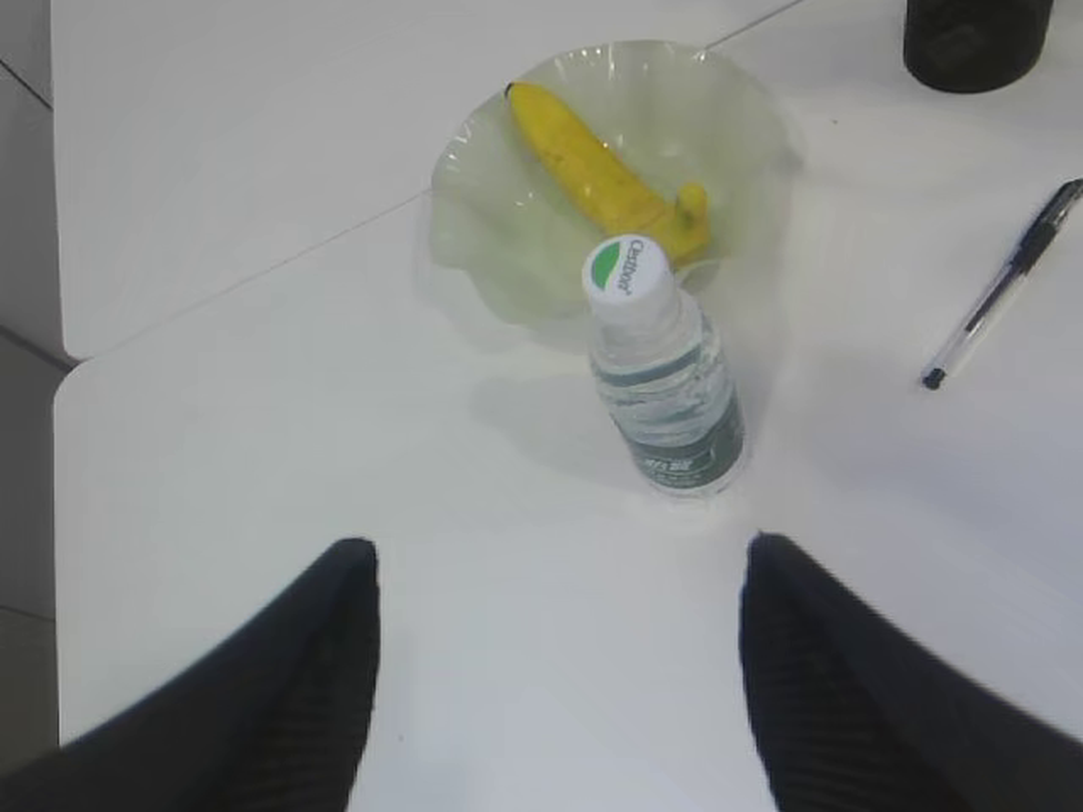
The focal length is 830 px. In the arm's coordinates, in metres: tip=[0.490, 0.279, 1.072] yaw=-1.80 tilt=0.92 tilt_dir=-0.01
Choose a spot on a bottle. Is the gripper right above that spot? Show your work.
Bottle: pixel (667, 389)
Spot straight below the gripper: (735, 780)
Offset right in the image ≈ -0.002 m
Offset up in the image ≈ 0.134 m
Image right, in the arm's axes = (cos(yaw), sin(yaw)) = (cos(-1.80), sin(-1.80)) = (-0.227, -0.974)
Image up, in the arm's axes = (-sin(yaw), cos(yaw)) = (0.974, -0.227)
Move = offset right · image right + offset up · image up = -0.002 · (-0.227, -0.974) + 0.134 · (0.974, -0.227) = (0.131, -0.028) m
New position = tip + move = (0.490, 0.279) + (0.131, -0.028) = (0.621, 0.251) m
Distance to move = √(0.131² + (-0.028)²) = 0.134 m
Lined up (within 0.02 m)? 0.134 ≥ 0.02, so no
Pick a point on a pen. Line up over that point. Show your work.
Pen: pixel (1043, 229)
Spot straight below the gripper: (735, 780)
Offset right in the image ≈ 0.191 m
Offset up in the image ≈ 0.264 m
Image right, in the arm's axes = (cos(yaw), sin(yaw)) = (cos(-1.80), sin(-1.80)) = (-0.227, -0.974)
Image up, in the arm's axes = (-sin(yaw), cos(yaw)) = (0.974, -0.227)
Move = offset right · image right + offset up · image up = 0.191 · (-0.227, -0.974) + 0.264 · (0.974, -0.227) = (0.214, -0.246) m
New position = tip + move = (0.490, 0.279) + (0.214, -0.246) = (0.704, 0.033) m
Distance to move = √(0.214² + (-0.246)²) = 0.326 m
Already lined up (within 0.02 m)? 0.326 ≥ 0.02, so no
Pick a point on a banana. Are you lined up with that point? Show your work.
Banana: pixel (593, 176)
Spot straight below the gripper: (735, 780)
Offset right in the image ≈ -0.046 m
Offset up in the image ≈ 0.331 m
Image right, in the arm's axes = (cos(yaw), sin(yaw)) = (cos(-1.80), sin(-1.80)) = (-0.227, -0.974)
Image up, in the arm's axes = (-sin(yaw), cos(yaw)) = (0.974, -0.227)
Move = offset right · image right + offset up · image up = -0.046 · (-0.227, -0.974) + 0.331 · (0.974, -0.227) = (0.333, -0.030) m
New position = tip + move = (0.490, 0.279) + (0.333, -0.030) = (0.823, 0.249) m
Distance to move = √(0.333² + (-0.030)²) = 0.334 m
Lined up (within 0.02 m)? 0.334 ≥ 0.02, so no
